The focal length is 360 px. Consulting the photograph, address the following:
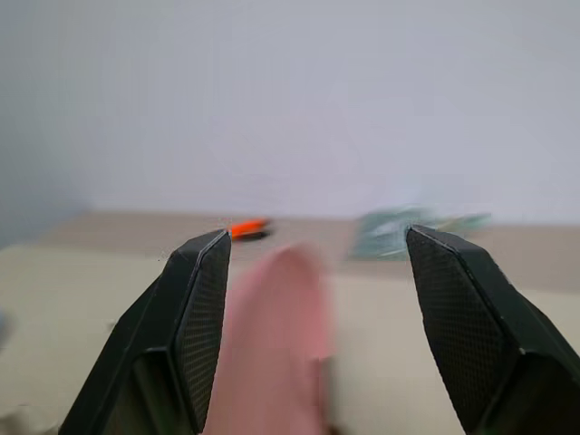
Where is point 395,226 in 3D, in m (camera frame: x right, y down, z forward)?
(0.180, 0.014, 0.584)

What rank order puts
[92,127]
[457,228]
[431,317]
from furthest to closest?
1. [92,127]
2. [457,228]
3. [431,317]

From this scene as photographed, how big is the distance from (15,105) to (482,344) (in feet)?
3.494

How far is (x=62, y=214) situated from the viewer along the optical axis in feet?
3.039

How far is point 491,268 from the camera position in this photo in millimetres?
70

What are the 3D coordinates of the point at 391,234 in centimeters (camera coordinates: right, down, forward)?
(16.8, 2.6, 56.2)

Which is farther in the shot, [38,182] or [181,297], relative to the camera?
[38,182]

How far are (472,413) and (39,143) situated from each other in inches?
40.74

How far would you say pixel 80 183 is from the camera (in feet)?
2.863

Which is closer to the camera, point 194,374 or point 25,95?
point 194,374

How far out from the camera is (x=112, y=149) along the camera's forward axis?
81.5cm

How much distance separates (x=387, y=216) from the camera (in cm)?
62.1

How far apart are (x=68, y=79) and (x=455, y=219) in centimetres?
84.8

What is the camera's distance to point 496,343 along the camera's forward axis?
0.197 ft

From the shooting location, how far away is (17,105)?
0.837 m

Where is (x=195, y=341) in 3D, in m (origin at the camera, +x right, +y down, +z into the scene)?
(-0.017, 0.023, 0.066)

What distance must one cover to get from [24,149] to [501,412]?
1.081 meters

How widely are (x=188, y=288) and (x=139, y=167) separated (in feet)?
2.688

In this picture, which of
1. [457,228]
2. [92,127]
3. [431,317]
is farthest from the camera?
[92,127]

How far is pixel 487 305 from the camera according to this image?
0.063 m

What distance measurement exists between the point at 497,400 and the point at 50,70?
991 millimetres

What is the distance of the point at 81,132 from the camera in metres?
0.820

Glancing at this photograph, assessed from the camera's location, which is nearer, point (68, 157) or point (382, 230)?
point (382, 230)
